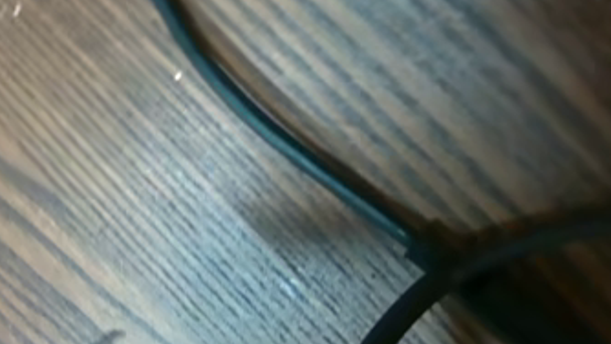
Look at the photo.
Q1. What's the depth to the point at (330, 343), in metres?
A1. The camera is 0.120 metres from the point at (330, 343).

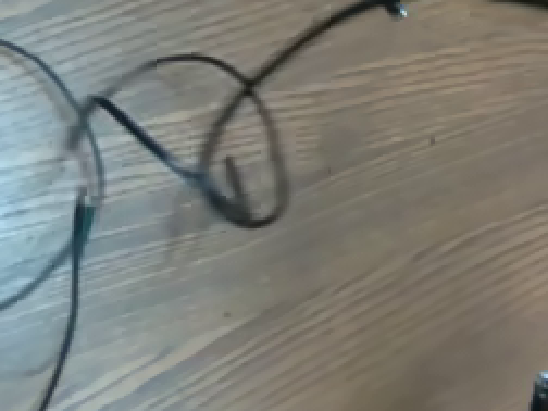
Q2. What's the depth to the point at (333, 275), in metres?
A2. The camera is 0.579 metres from the point at (333, 275).

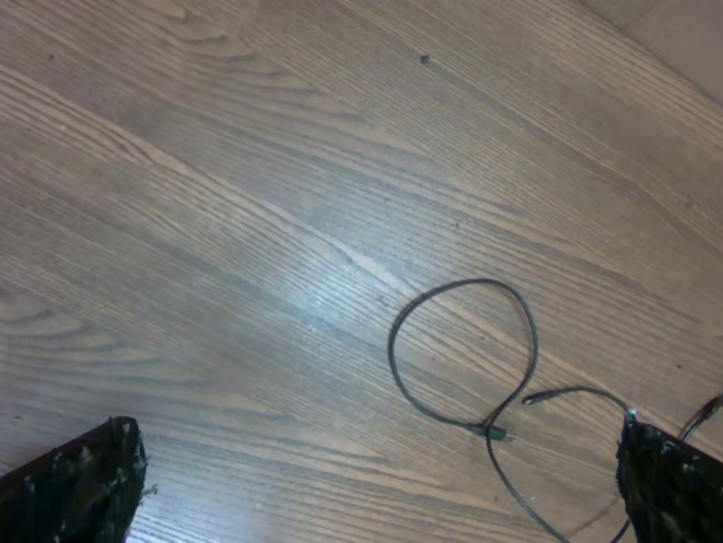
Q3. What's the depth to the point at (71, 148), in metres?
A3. The camera is 0.425 metres from the point at (71, 148).

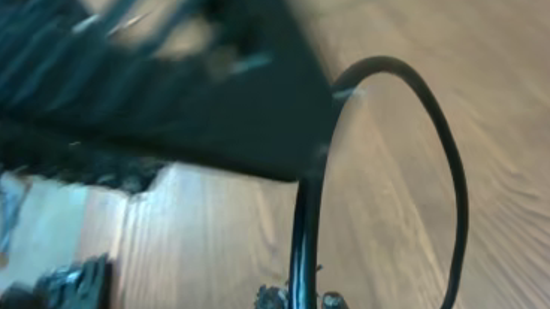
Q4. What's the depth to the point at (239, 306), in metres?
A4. The camera is 0.519 metres from the point at (239, 306).

